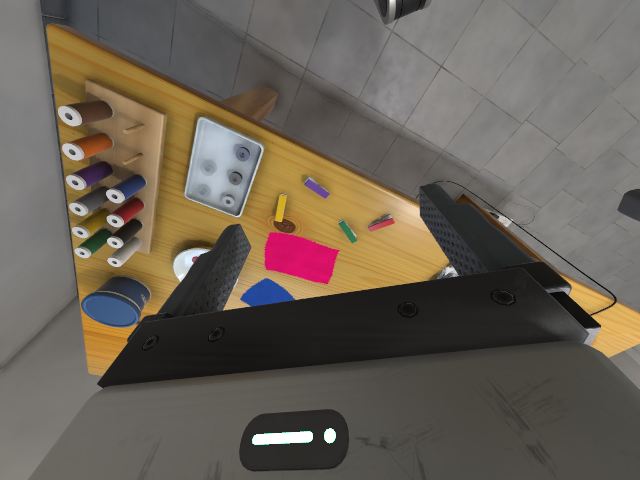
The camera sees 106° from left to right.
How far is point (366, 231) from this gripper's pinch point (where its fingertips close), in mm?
300

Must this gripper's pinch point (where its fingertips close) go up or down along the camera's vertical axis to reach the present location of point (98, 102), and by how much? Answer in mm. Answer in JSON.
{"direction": "up", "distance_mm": 153}

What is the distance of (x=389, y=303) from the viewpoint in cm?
6.0

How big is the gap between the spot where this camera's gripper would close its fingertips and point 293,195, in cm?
25.6

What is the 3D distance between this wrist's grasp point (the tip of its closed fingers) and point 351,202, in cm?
26.4

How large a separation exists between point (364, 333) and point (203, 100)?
1.211 feet

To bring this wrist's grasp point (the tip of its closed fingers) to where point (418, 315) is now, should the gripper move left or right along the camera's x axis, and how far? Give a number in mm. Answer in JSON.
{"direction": "right", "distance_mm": 18}

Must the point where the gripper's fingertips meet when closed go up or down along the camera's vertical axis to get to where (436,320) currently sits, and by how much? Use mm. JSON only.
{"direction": "down", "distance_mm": 31}

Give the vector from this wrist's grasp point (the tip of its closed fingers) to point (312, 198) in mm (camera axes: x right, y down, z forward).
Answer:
(-17, -56, 248)

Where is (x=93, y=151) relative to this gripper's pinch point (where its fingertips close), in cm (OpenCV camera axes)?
(-28.6, -9.7, 14.7)

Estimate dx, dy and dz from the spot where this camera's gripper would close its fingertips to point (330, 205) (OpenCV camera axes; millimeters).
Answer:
(13, -45, 257)

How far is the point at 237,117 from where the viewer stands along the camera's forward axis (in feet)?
1.077

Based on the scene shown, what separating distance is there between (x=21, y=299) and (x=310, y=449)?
1721mm

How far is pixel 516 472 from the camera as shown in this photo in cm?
3.2

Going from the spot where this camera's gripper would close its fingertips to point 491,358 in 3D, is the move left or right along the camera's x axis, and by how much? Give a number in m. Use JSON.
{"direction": "right", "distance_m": 0.026}

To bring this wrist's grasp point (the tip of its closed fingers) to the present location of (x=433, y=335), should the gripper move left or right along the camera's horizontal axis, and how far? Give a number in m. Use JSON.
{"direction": "right", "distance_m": 0.019}

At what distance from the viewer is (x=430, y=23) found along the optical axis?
2.785 feet

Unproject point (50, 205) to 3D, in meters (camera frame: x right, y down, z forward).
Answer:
(-1.173, -0.150, 1.049)

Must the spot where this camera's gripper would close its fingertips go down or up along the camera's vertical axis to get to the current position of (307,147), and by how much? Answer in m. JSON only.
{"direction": "up", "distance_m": 0.127}

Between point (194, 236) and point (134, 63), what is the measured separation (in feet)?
0.835
